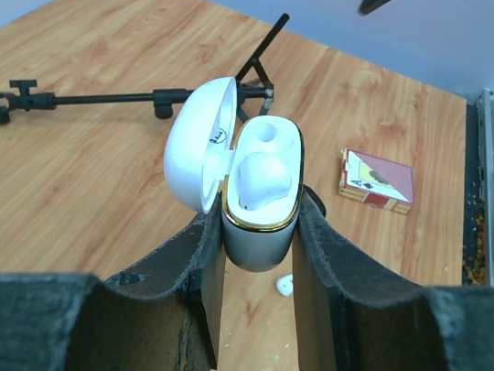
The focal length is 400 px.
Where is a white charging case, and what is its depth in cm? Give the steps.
Pixel: (259, 168)
Edges: (173, 125), (296, 217)
Size in the image = √((296 - 173)² + (217 - 125)²) = 154 px
True size ≈ 4.2 cm
Depth = focal length · true size / size in the image = 400 · 4.2 / 154 = 10.9 cm
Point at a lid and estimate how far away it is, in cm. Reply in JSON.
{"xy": [197, 152], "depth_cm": 10.2}
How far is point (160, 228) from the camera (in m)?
0.413
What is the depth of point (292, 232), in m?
0.115
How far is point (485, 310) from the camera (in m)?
0.033
